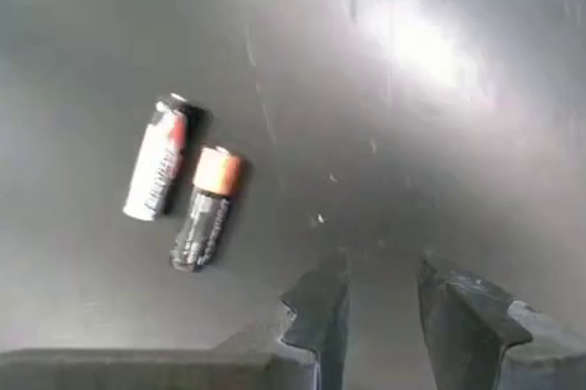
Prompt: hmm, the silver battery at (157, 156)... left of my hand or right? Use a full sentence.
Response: To line up with the silver battery at (157, 156), the gripper must shift left.

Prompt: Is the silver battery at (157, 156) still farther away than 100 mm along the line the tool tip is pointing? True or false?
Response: false

